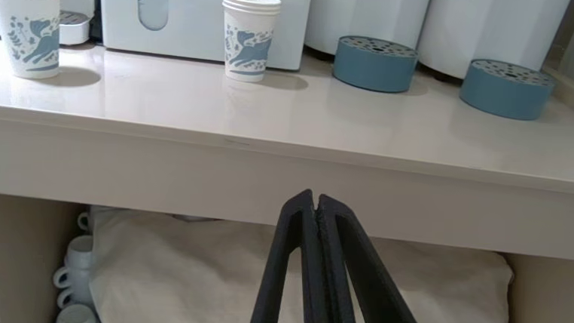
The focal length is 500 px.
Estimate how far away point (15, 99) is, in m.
0.503
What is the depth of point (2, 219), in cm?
62.1
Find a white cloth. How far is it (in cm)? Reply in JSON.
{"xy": [177, 269], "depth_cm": 79.3}
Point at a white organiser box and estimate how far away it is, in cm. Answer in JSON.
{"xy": [190, 35], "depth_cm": 68.5}
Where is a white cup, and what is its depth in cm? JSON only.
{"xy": [251, 8], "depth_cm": 60.4}
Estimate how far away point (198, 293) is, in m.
0.785
